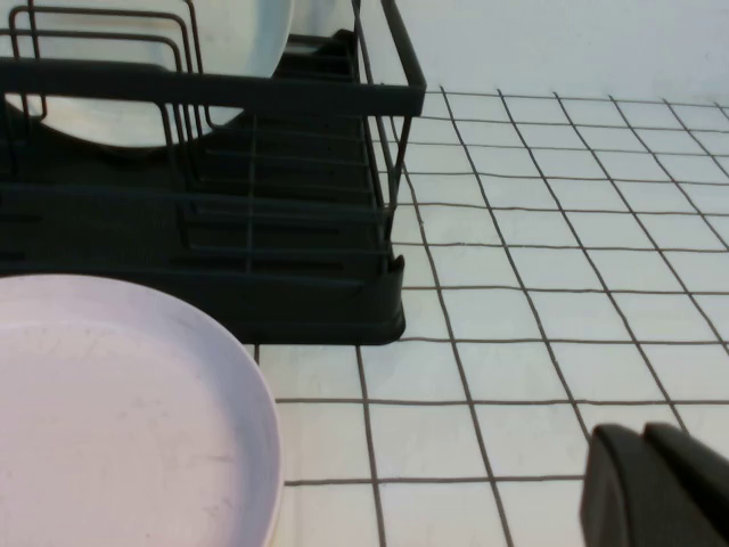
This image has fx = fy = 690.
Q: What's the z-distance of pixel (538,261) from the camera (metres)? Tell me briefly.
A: In camera coordinates, pixel (538,261) has a depth of 0.412 m.
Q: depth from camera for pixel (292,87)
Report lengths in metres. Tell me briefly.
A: From the lens, pixel (292,87) is about 0.260 m away.
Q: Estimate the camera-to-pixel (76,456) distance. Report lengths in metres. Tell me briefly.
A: The camera sees pixel (76,456) at a depth of 0.276 m.
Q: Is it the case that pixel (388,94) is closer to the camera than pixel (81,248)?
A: Yes
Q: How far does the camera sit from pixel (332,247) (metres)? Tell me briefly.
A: Along the camera's viewing axis, pixel (332,247) is 0.377 m out.
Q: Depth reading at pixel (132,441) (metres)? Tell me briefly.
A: Pixel (132,441) sits 0.283 m from the camera.
